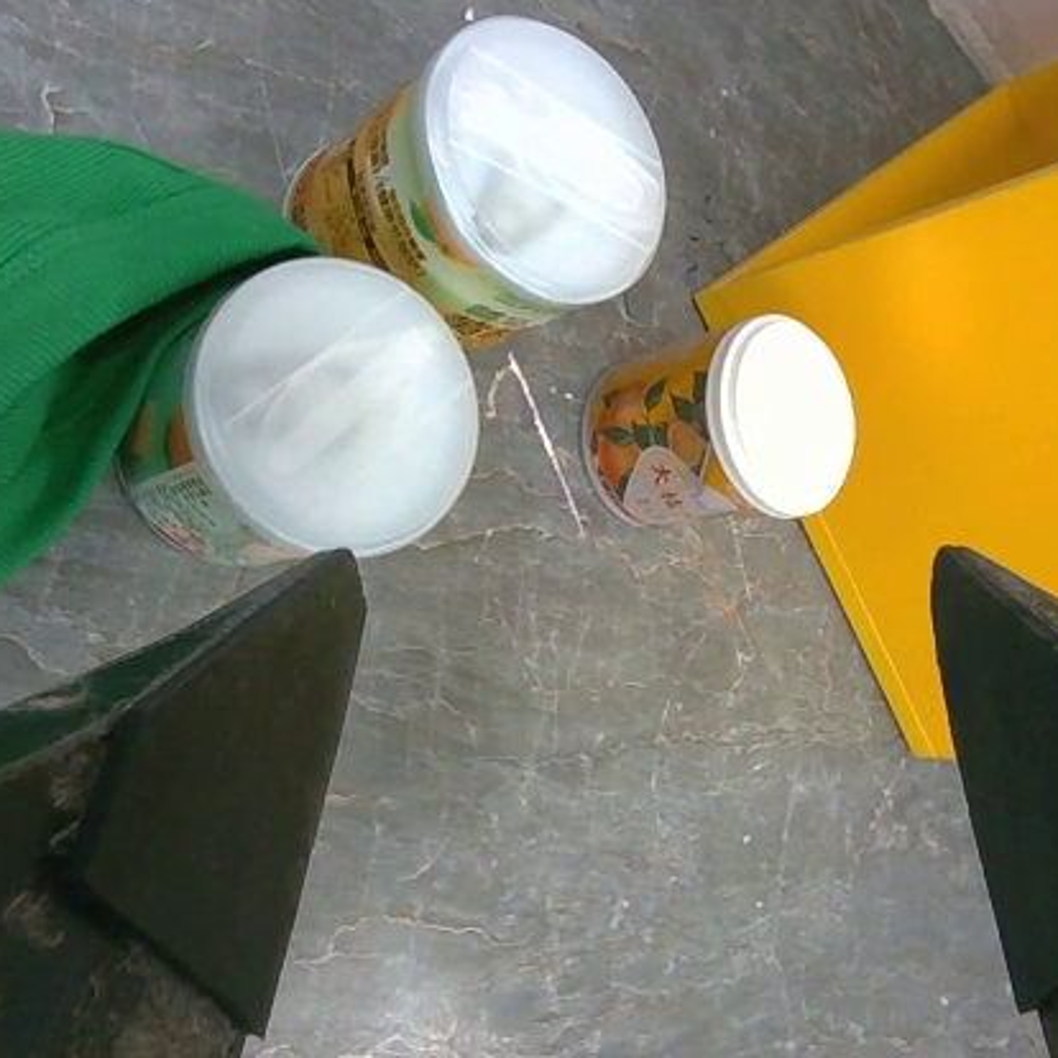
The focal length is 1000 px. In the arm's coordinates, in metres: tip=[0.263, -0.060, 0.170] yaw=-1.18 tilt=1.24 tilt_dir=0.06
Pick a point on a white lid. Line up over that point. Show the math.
White lid: pixel (330, 392)
Going straight down, the gripper lands at: (225, 620)
Gap right in the picture: about -0.008 m, ignoring height (the point only appears right of the landing spot because of the viewpoint)
Gap up in the picture: about 0.047 m
Picture right, in the arm's axes = (cos(yaw), sin(yaw)) = (cos(-1.18), sin(-1.18)) = (0.381, -0.925)
Picture up, in the arm's axes = (-sin(yaw), cos(yaw)) = (0.925, 0.381)
Move = gap right * picture right + gap up * picture up = -0.008 * (0.381, -0.925) + 0.047 * (0.925, 0.381) = (0.040, 0.025) m
Goal = tip + move = (0.263, -0.060) + (0.040, 0.025) = (0.303, -0.035) m
Distance to move = sqrt(0.040^2 + 0.025^2) = 0.047 m
Lined up before moving (within 0.02 m)? 0.047 >= 0.02, so no
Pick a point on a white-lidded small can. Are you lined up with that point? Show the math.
White-lidded small can: pixel (502, 182)
Going straight down, the gripper lands at: (225, 620)
Gap right in the picture: about 0.023 m
Gap up in the picture: about 0.101 m
Picture right, in the arm's axes = (cos(yaw), sin(yaw)) = (cos(-1.18), sin(-1.18)) = (0.381, -0.925)
Picture up, in the arm's axes = (-sin(yaw), cos(yaw)) = (0.925, 0.381)
Move = gap right * picture right + gap up * picture up = 0.023 * (0.381, -0.925) + 0.101 * (0.925, 0.381) = (0.102, 0.017) m
Goal = tip + move = (0.263, -0.060) + (0.102, 0.017) = (0.365, -0.043) m
Distance to move = sqrt(0.102^2 + 0.017^2) = 0.103 m
Lined up (within 0.02 m)? 0.103 >= 0.02, so no
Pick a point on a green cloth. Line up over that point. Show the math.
Green cloth: pixel (14, 277)
Going straight down, the gripper lands at: (225, 620)
Gap right in the picture: about -0.067 m
Gap up in the picture: about 0.064 m
Picture right, in the arm's axes = (cos(yaw), sin(yaw)) = (cos(-1.18), sin(-1.18)) = (0.381, -0.925)
Picture up, in the arm's axes = (-sin(yaw), cos(yaw)) = (0.925, 0.381)
Move = gap right * picture right + gap up * picture up = -0.067 * (0.381, -0.925) + 0.064 * (0.925, 0.381) = (0.034, 0.086) m
Goal = tip + move = (0.263, -0.060) + (0.034, 0.086) = (0.297, 0.026) m
Distance to move = sqrt(0.034^2 + 0.086^2) = 0.092 m
Lined up before moving (within 0.02 m)? 0.092 >= 0.02, so no
